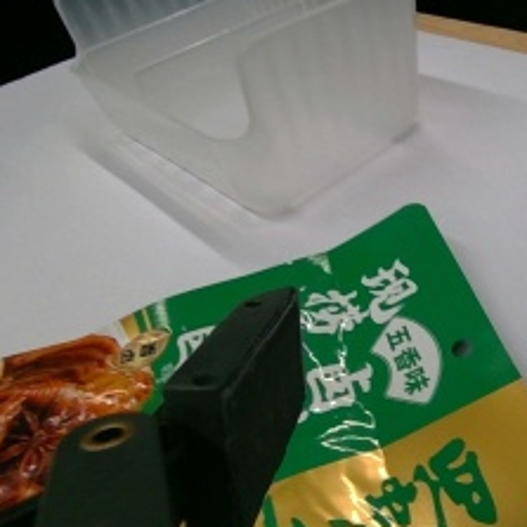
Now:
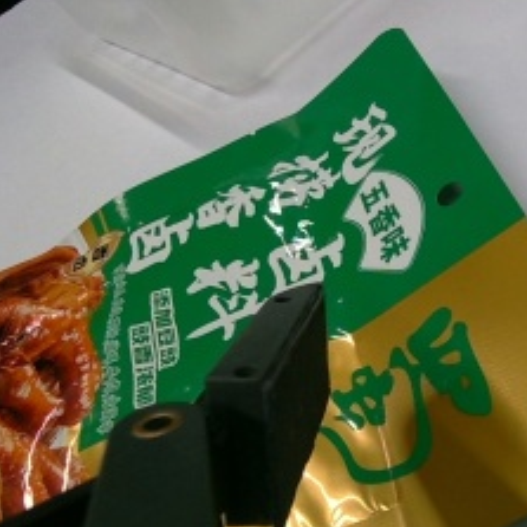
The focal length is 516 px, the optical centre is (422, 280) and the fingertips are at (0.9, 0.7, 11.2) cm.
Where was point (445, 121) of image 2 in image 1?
[457, 288]
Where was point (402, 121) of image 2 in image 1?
[422, 280]
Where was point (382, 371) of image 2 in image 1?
[407, 482]
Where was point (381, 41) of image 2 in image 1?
[406, 211]
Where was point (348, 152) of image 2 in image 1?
[375, 295]
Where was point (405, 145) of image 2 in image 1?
[425, 300]
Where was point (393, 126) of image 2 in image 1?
[414, 282]
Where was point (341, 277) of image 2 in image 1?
[370, 401]
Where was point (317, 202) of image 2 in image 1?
[348, 333]
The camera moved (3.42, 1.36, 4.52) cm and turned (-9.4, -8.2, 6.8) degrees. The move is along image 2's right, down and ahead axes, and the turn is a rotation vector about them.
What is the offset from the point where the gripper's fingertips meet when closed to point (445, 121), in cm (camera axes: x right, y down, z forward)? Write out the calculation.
In image 1: (457, 288)
Lens distortion: small
Without the rotation = (457, 288) rotated by (9.4, 8.2, -6.8) degrees = (529, 193)
Parallax in x = 529 - 445 = 84 px
Pixels from centre = 529 - 422 = 107 px
Depth = (focal length · move right - pixels from centre · move ahead) / parallax = (516 · 3.42 - 107 · 4.52) / 84 = (1764.72 - 483.64) / 84 = 1281.08 / 84 = 15.3 cm
Right of the camera = (x - centre x) · depth / focal length = (445 - 422) · 15.3 / 516 = 0.7 cm
Down from the camera = (y - centre y) · depth / focal length = (121 - 280) · 15.3 / 516 = -4.7 cm
From the fingertips = (right, down, depth) - fingertips = (0.7, -4.7, 15.3) - (0.9, 0.7, 11.2) = (-0.2, -5.4, 4.1) cm
Would the fingertips close on that exact spot? no
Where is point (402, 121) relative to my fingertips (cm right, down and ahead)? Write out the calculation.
In image 1: (422, 280)
Lens distortion: small
Without the rotation = (422, 280) rotated by (9.4, 8.2, -6.8) degrees = (492, 190)
Parallax in x = 492 - 402 = 90 px
Pixels from centre = 492 - 422 = 70 px
Depth = (focal length · move right - pixels from centre · move ahead) / parallax = (516 · 3.42 - 70 · 4.52) / 90 = (1764.72 - 316.4) / 90 = 1448.32 / 90 = 16.1 cm
Right of the camera = (x - centre x) · depth / focal length = (402 - 422) · 16.1 / 516 = -0.6 cm
Down from the camera = (y - centre y) · depth / focal length = (121 - 280) · 16.1 / 516 = -5.0 cm
From the fingertips = (right, down, depth) - fingertips = (-0.6, -5.0, 16.1) - (0.9, 0.7, 11.2) = (-1.5, -5.7, 4.9) cm
Would the fingertips close on that exact spot? no
